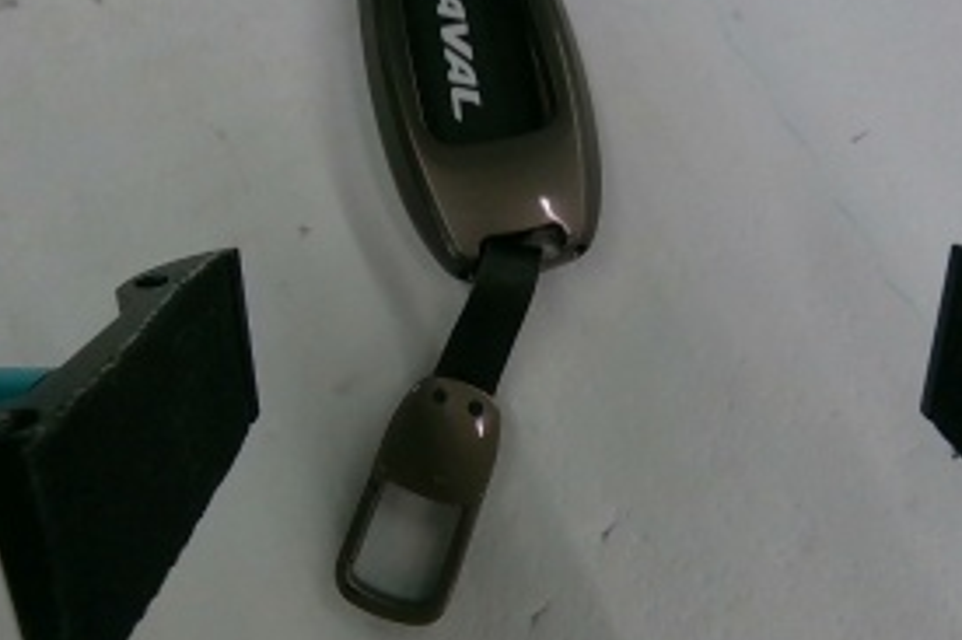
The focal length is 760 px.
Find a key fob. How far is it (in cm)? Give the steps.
Position in the image: (467, 40)
Opposite edges: (371, 89), (574, 52)
Apparent size = √((574 − 371)² + (89 − 52)²) = 206 px
Physical size ≈ 3.9 cm
Distance = focal length × physical size ÷ apparent size = 760 × 3.9 ÷ 206 = 14.4 cm
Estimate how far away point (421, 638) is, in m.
0.135
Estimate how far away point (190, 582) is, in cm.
13.5
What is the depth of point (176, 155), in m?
0.154
